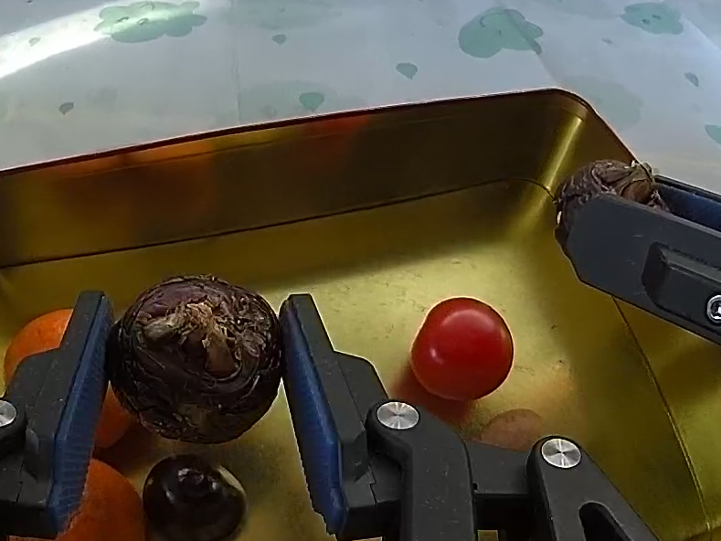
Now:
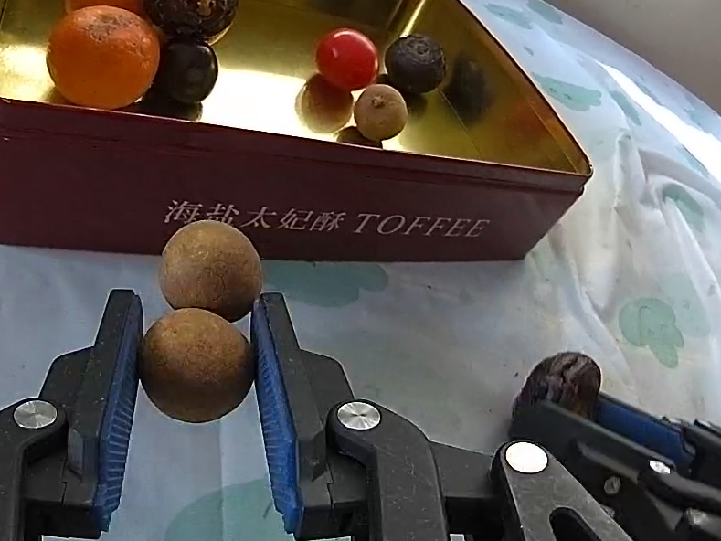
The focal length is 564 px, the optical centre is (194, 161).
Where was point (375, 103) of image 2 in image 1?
hidden
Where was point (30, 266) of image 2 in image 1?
out of view
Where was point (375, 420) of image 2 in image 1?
on the gripper
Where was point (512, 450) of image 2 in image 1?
on the gripper
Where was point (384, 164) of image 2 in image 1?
out of view
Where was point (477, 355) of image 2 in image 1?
out of view
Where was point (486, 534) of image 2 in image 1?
on the gripper
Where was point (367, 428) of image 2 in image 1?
on the gripper
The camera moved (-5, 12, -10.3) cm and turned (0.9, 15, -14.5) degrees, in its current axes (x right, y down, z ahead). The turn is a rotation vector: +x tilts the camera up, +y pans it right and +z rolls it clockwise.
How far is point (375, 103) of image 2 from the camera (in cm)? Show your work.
Same point in image 1: hidden, so can't triangulate
Estimated depth ≈ 22.9 cm
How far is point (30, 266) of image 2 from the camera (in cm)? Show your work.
Same point in image 1: out of view, so can't triangulate
Estimated depth ≈ 15.4 cm
